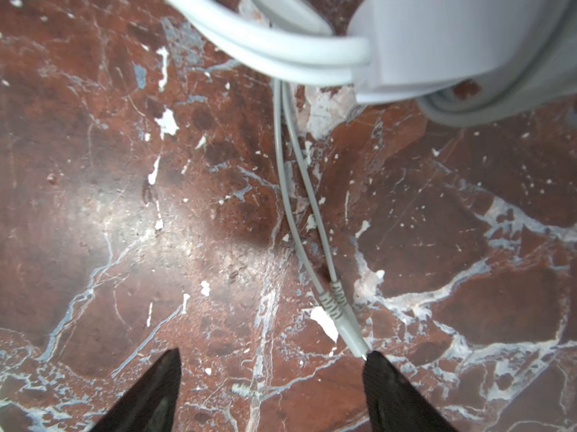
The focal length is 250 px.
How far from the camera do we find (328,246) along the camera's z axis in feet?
0.454

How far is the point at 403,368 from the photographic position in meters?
0.171

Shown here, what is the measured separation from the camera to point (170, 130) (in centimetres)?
11.1

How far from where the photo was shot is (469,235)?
0.148 metres

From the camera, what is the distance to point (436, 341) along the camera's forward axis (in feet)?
0.550

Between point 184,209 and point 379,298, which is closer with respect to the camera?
point 184,209

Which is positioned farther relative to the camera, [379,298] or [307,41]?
[379,298]

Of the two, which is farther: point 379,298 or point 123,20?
point 379,298

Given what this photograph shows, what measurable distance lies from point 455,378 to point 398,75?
0.198m

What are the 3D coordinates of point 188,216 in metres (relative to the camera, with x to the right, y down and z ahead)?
(-0.051, 0.000, 0.124)

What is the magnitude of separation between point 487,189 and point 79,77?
20.3 cm

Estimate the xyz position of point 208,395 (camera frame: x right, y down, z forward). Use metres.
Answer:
(-0.052, 0.109, 0.157)

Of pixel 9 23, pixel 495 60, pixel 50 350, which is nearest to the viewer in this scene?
pixel 495 60

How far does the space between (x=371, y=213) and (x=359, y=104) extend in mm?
51

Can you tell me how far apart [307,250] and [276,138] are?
0.190 ft

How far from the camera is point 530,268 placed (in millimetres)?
160

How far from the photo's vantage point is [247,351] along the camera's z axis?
0.152 m

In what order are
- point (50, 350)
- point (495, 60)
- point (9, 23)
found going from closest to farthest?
1. point (495, 60)
2. point (9, 23)
3. point (50, 350)

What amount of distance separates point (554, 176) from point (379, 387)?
5.73 inches

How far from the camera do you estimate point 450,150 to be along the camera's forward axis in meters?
0.132

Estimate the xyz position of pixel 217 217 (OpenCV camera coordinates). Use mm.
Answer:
(-37, 1, 126)

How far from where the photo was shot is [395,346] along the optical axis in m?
0.165

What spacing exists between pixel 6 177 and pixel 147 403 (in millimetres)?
121
